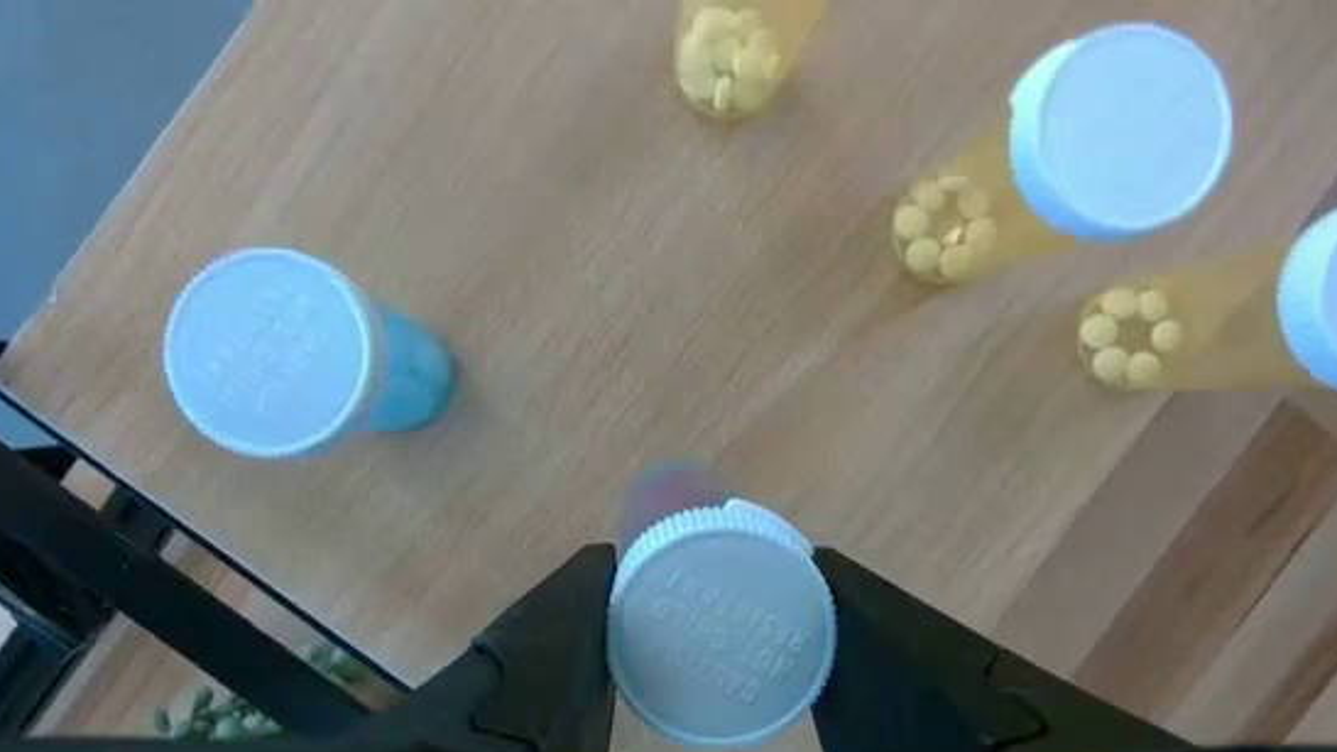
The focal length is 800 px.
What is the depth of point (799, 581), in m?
0.09
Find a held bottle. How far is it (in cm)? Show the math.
Location: (716, 623)
Edges: (722, 503), (722, 745)
Size in the image = 745 - 503 = 242 px
Real size ≈ 2.8 cm
Distance = focal length × real size / size in the image = 800 × 2.8 / 242 = 9.3 cm
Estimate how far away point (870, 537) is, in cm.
16.3
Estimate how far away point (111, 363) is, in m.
0.16
